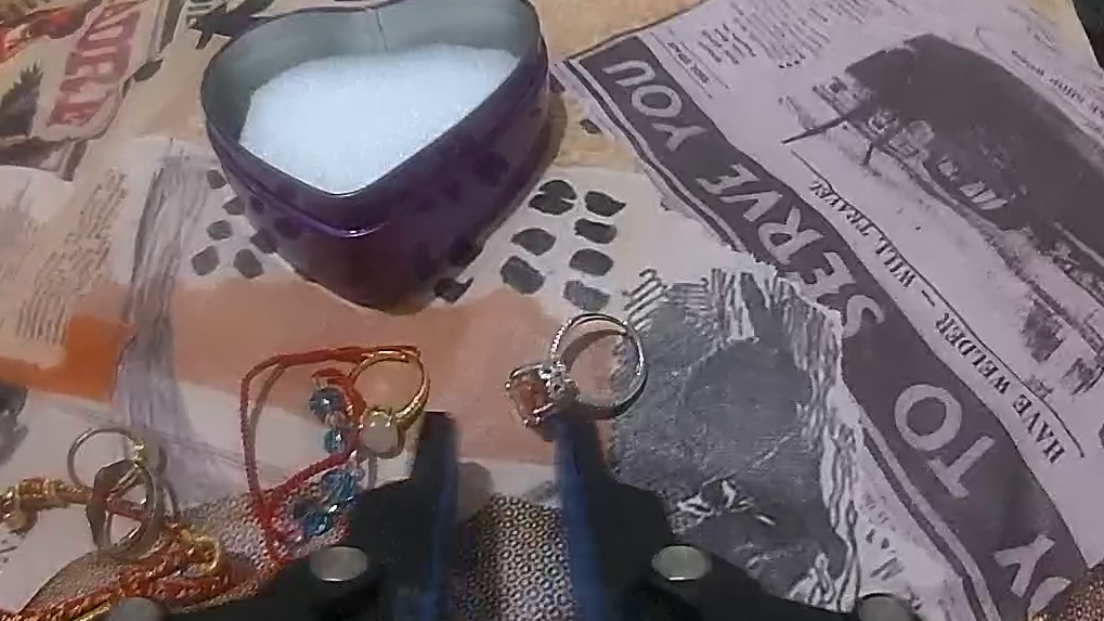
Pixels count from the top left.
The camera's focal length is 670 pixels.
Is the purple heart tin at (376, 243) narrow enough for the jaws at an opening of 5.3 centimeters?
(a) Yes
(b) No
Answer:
(b) No
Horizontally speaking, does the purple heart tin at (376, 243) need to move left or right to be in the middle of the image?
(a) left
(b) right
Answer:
(b) right
